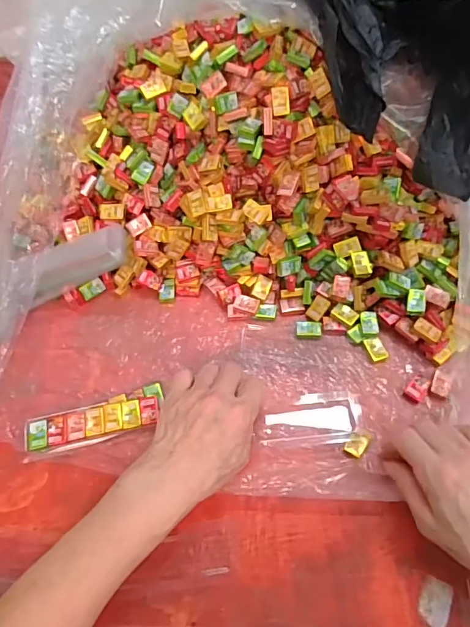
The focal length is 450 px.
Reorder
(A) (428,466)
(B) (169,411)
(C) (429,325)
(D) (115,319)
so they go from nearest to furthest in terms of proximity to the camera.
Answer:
(A) (428,466), (B) (169,411), (C) (429,325), (D) (115,319)

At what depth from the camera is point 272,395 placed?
1.433 feet

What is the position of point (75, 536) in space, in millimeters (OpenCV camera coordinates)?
(-110, 154, 309)

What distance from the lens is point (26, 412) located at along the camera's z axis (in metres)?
0.43

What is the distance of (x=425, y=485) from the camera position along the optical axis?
1.089 ft

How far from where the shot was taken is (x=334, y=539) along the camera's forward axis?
375mm

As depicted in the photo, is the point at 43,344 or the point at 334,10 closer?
the point at 334,10

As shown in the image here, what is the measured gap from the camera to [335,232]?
46.0 cm

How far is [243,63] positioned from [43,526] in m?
0.49

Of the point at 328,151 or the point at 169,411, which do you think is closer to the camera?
the point at 169,411

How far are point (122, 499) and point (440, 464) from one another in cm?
23.5

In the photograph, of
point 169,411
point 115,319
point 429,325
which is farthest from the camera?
point 115,319

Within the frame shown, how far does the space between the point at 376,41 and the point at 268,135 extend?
12.0 cm

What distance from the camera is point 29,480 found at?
16.00 inches

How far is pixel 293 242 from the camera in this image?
0.47 meters

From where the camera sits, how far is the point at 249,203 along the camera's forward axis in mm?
461

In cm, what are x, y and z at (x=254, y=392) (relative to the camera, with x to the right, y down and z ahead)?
(1.7, 6.8, 38.2)

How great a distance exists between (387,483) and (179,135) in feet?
1.28

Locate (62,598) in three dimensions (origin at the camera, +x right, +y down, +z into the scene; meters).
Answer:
(-0.108, 0.177, 0.278)

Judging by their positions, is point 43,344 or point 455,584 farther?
point 43,344

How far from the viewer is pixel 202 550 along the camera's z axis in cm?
37.3

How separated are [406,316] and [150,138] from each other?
0.33m

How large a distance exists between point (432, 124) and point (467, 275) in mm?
149
